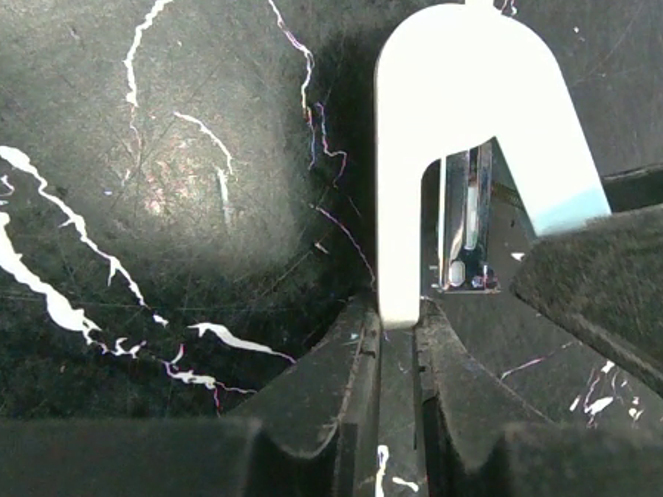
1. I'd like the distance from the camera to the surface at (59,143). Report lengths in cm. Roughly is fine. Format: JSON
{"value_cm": 11}
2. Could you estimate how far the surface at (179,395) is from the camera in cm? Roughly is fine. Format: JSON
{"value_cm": 13}
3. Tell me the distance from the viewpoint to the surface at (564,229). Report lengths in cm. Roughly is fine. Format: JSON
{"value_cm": 12}
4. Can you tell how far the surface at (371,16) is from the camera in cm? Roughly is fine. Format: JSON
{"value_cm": 13}
